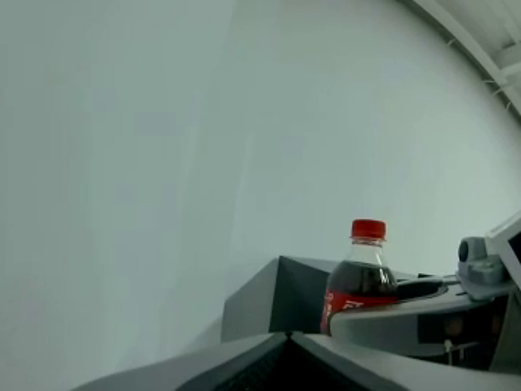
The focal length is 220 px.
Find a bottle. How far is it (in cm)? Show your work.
Pixel: (361, 280)
Edges: (329, 277), (394, 277)
Apparent size = 394 − 329 = 65 px
Physical size ≈ 5.4 cm
Distance = focal length × physical size / apparent size = 220 × 5.4 / 65 = 18.3 cm
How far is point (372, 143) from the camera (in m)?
0.868
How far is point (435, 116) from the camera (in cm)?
103.6
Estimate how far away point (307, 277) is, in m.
0.536
